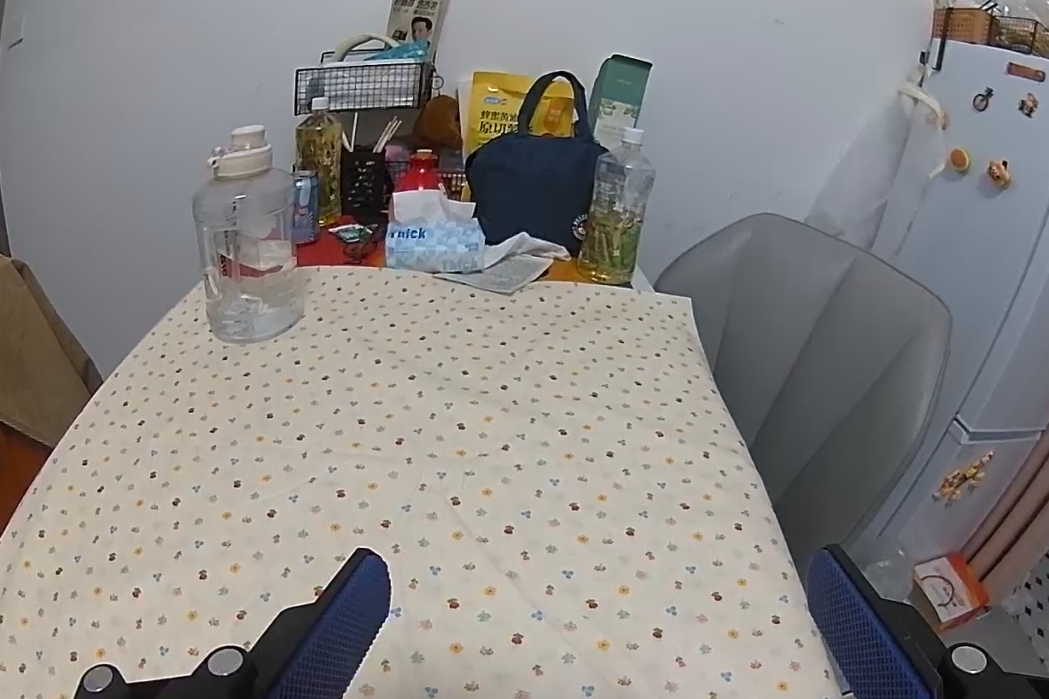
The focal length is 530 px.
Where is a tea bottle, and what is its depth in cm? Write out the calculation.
Location: (617, 208)
Edges: (591, 200), (645, 211)
Size in pixels = √((645 − 591)² + (211 − 200)²) = 55 px
Real size ≈ 7.8 cm
Distance = focal length × real size / size in pixels = 530 × 7.8 / 55 = 75.2 cm
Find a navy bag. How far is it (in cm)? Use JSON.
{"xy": [536, 183], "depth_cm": 73.4}
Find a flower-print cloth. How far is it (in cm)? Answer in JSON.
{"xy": [425, 456], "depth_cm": 40.1}
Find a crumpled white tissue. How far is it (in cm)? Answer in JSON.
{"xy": [523, 247], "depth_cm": 76.2}
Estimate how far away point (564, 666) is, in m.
0.28
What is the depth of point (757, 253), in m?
0.76
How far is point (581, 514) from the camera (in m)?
0.39
